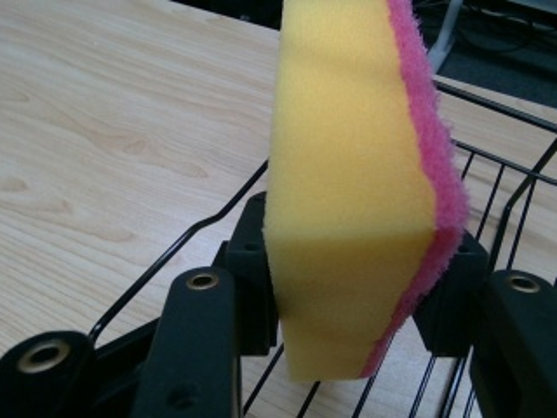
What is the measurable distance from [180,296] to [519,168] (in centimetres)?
20.3

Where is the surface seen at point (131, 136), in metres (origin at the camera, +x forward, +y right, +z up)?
(0.271, -0.101, 0.050)

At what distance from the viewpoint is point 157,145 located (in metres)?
0.265

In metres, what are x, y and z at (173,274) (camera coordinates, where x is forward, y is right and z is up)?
(0.207, -0.056, -0.035)

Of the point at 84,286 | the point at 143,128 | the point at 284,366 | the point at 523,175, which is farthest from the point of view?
the point at 143,128

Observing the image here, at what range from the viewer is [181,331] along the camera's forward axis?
6.2cm

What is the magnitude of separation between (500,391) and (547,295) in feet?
0.065

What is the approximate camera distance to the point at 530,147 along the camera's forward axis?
10.04 inches

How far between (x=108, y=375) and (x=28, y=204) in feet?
0.691

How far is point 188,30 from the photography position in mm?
353

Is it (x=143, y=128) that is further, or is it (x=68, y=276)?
(x=143, y=128)

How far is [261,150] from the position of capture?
0.259m

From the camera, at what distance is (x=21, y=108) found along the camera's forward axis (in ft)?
0.959

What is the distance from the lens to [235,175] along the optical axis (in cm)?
24.7

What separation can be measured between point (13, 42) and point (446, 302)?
1.348 feet

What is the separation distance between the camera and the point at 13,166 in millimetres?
258

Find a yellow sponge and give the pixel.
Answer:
(350, 148)

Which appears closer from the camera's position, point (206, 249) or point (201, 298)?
point (201, 298)
